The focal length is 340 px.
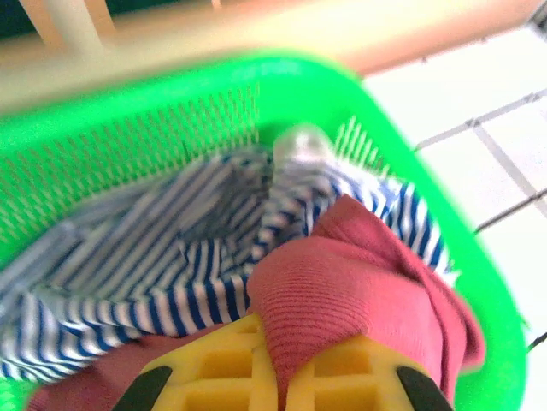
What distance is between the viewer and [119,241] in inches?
8.61

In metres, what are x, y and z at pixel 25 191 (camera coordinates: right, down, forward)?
(-0.163, -0.011, 0.222)

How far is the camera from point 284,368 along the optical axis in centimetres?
6.4

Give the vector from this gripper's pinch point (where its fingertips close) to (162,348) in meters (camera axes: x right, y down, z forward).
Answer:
(-0.062, 0.044, 0.093)

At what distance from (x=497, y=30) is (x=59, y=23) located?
0.498 metres

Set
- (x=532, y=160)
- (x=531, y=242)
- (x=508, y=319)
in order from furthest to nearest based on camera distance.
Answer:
(x=532, y=160), (x=531, y=242), (x=508, y=319)

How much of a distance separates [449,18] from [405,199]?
300 millimetres

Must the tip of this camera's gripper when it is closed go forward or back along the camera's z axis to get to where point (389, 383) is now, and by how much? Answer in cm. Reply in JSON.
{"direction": "back", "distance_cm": 3.5}

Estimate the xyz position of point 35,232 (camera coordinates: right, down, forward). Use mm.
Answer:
(-164, 17, 233)

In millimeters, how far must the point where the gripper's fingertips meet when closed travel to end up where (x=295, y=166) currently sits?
125

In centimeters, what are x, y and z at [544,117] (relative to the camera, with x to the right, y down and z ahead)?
(31.0, -10.2, 38.2)

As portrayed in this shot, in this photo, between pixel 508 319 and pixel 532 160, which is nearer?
pixel 508 319

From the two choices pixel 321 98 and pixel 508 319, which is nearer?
pixel 508 319

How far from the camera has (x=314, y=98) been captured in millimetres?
251

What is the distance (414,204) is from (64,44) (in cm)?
24.2

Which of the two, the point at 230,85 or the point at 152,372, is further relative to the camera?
the point at 230,85

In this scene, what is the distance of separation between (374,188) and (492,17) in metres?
0.386

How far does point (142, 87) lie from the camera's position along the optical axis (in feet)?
0.695

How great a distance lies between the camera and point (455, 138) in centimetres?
35.3

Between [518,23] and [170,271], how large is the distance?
0.541 metres

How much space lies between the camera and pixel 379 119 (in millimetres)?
227

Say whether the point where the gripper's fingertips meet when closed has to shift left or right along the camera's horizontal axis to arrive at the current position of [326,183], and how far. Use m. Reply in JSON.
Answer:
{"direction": "right", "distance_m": 0.030}

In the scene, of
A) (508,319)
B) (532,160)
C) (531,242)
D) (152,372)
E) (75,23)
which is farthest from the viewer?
(532,160)

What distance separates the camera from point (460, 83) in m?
0.388

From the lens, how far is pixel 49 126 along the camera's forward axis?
0.655 ft

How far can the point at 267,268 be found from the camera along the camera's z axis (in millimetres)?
93

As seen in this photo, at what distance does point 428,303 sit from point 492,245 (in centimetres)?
24.9
